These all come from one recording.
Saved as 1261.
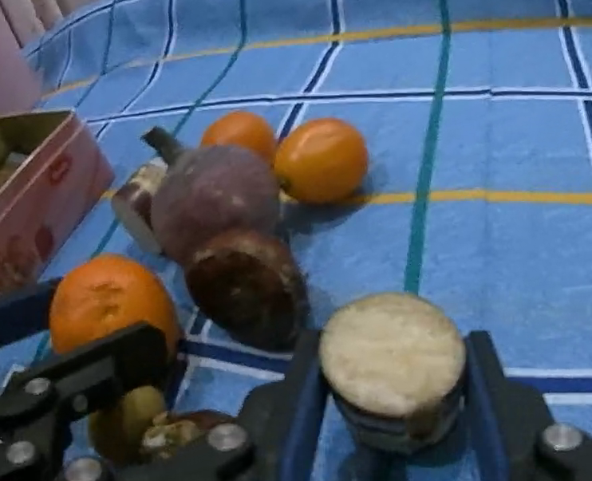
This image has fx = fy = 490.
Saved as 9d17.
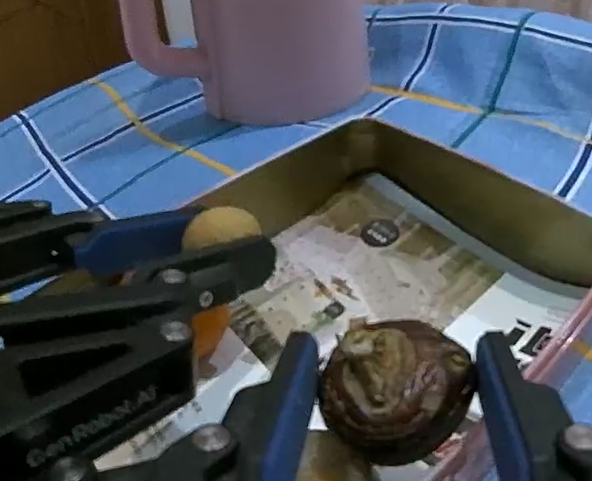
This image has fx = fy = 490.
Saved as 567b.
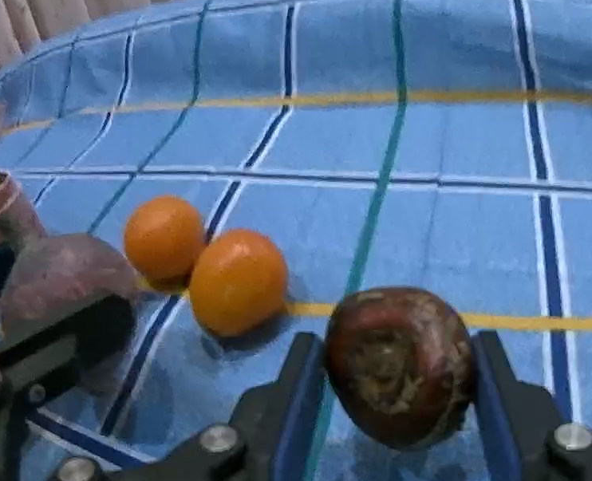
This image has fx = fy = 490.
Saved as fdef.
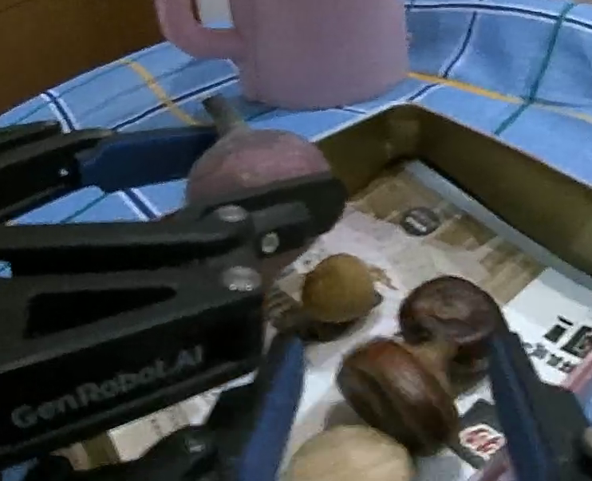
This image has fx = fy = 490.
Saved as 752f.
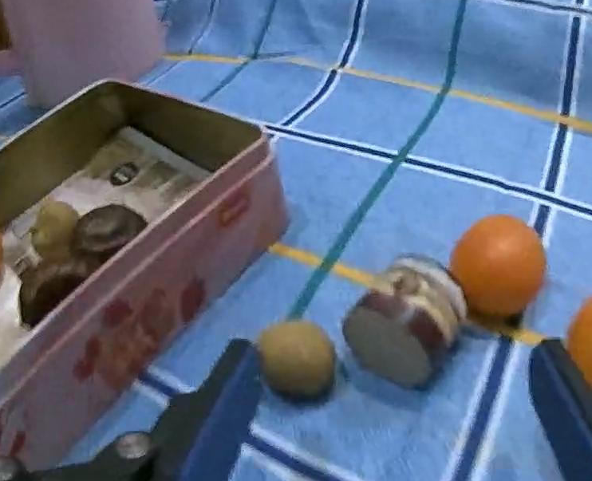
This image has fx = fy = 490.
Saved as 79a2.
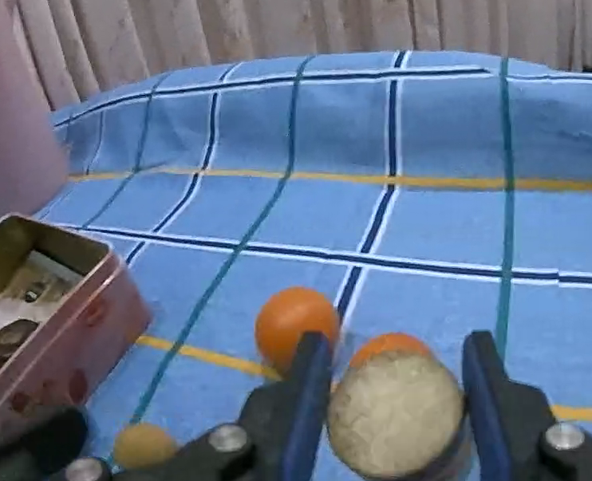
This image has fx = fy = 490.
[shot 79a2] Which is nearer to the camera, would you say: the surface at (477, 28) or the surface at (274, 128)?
The surface at (274, 128), I think.
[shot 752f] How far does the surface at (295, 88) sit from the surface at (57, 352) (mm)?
It comes to 239 millimetres.
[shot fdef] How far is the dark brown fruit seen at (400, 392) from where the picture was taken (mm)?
I'd say 121 millimetres.
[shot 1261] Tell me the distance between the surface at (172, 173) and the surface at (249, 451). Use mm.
That's roughly 120 millimetres.
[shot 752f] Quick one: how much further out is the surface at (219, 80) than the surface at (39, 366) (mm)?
Depth difference is 213 millimetres.
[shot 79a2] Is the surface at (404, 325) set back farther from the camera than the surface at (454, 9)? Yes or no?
No.
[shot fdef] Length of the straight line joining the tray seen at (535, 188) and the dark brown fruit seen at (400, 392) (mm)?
Straight line: 115 millimetres.
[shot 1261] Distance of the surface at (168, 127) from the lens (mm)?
Approximately 298 millimetres.
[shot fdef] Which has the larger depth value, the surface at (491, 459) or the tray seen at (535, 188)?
The farther one is the tray seen at (535, 188).
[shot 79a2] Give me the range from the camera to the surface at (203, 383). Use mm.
It's 221 millimetres away.
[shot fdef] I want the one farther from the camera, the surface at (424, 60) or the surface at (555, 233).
Probably the surface at (424, 60).
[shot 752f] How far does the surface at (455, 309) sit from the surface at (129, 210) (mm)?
Just about 146 millimetres.
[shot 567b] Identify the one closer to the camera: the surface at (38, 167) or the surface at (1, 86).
The surface at (38, 167), by the look of it.
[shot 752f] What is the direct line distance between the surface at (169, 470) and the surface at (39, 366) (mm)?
It's about 90 millimetres.
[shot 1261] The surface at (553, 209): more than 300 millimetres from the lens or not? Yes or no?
No.
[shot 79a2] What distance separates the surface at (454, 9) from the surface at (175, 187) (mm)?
About 1441 millimetres apart.
